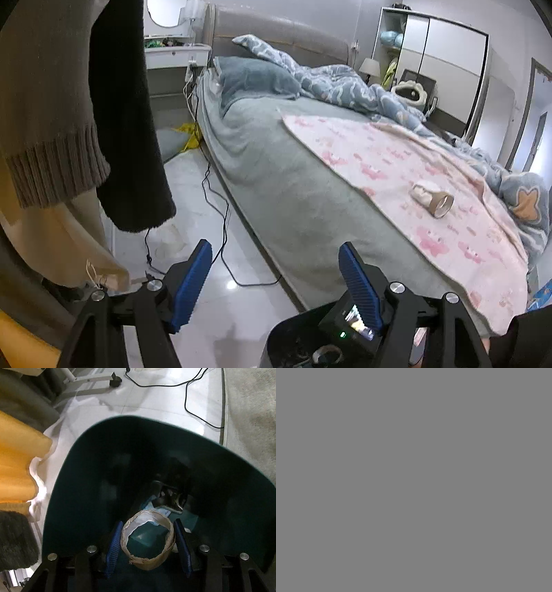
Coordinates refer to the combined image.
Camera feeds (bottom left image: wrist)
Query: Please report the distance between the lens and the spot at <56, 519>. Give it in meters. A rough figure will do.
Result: 0.12 meters.
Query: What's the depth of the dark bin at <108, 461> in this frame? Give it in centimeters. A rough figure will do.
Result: 16 centimeters.
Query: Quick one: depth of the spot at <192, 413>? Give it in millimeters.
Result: 380 millimeters.
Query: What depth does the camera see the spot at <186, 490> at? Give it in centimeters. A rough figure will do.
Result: 31 centimeters.
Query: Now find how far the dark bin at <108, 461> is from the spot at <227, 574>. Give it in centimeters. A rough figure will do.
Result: 16 centimeters.
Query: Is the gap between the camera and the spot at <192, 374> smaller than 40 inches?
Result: Yes.
